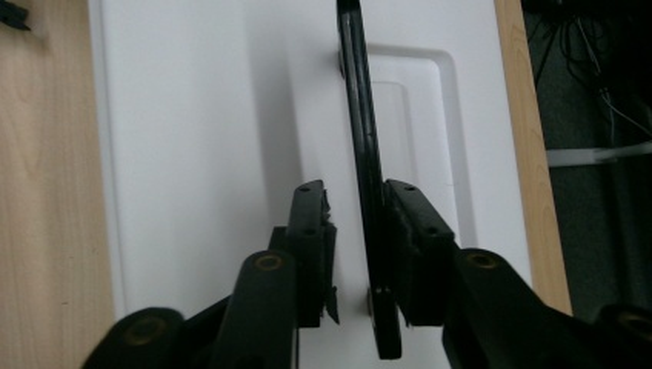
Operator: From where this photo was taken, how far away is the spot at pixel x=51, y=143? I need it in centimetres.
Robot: The spot at pixel x=51, y=143 sits about 21.9cm away.
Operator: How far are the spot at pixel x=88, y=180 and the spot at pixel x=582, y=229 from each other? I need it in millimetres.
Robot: Just about 1673mm.
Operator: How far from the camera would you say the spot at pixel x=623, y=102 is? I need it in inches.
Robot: About 58.4in from the camera.
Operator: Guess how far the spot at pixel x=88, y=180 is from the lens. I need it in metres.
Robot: Its depth is about 0.225m.
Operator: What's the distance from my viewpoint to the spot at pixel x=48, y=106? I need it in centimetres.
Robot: 22.0cm or so.
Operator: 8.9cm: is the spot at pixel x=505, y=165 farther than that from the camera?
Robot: yes
